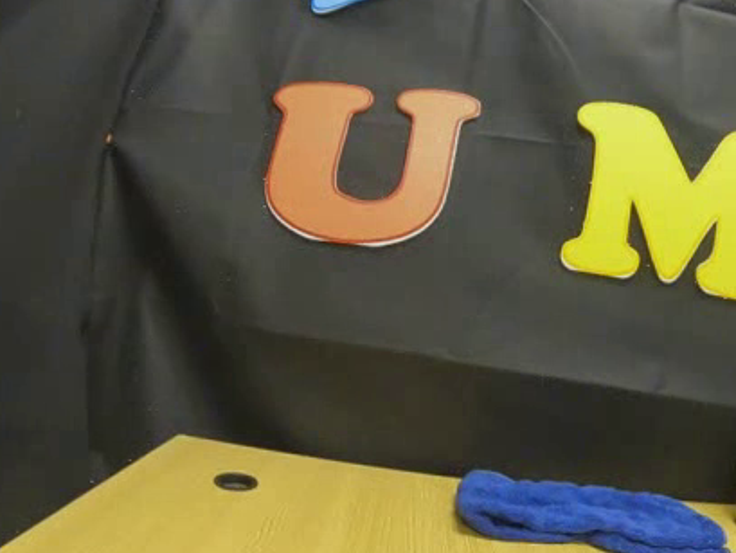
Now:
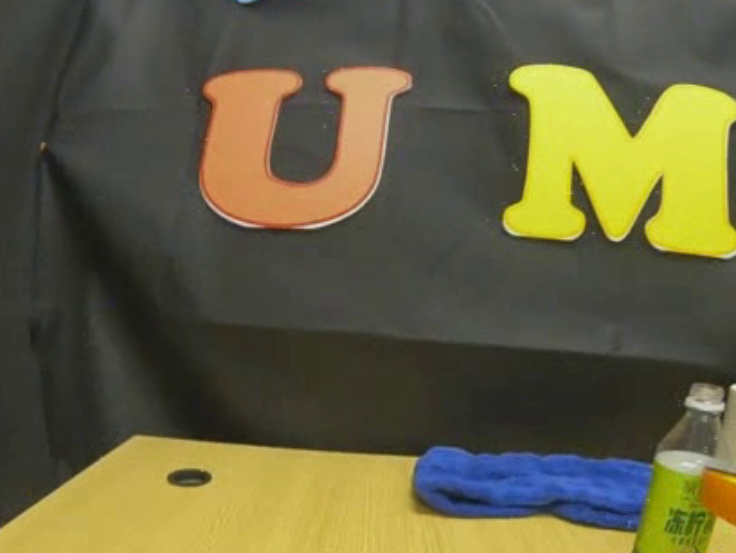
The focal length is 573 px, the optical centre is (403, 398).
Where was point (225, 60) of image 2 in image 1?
[297, 70]
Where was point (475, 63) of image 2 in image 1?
[544, 95]
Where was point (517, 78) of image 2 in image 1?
[584, 113]
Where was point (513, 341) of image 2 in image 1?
[562, 371]
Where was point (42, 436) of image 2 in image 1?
[82, 429]
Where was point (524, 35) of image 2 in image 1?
[593, 70]
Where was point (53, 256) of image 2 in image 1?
[110, 251]
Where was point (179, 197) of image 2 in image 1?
[243, 203]
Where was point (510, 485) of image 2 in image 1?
[550, 512]
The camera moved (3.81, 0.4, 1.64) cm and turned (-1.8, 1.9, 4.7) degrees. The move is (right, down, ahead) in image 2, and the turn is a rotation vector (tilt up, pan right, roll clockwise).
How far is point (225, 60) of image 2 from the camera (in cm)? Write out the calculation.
Match in image 1: (297, 70)
Lens distortion: too large to triangulate
Depth by eye ≈ 71.7 cm
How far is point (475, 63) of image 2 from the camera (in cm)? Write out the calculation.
Match in image 1: (544, 95)
Lens distortion: too large to triangulate
Depth by eye ≈ 68.6 cm
